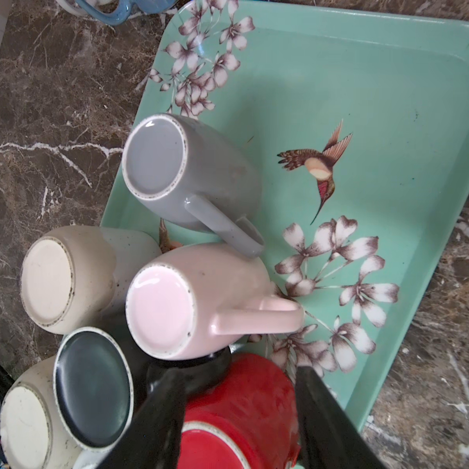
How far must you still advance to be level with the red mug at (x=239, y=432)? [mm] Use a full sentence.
In the gripper's forward direction, the gap from the tips to the red mug at (x=239, y=432) measures 27 millimetres.
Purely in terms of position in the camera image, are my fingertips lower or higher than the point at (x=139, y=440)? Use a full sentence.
In the camera image, the fingertips appear higher than the point at (x=139, y=440).
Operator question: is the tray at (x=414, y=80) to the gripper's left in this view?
nope
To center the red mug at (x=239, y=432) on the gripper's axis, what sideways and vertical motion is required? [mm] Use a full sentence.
To center the red mug at (x=239, y=432) on the tool axis, the gripper moves 1 millimetre to the left and 80 millimetres down.
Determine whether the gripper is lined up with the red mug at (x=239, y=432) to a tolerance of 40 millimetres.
nope
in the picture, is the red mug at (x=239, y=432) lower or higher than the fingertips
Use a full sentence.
In the picture, the red mug at (x=239, y=432) appears lower than the fingertips.
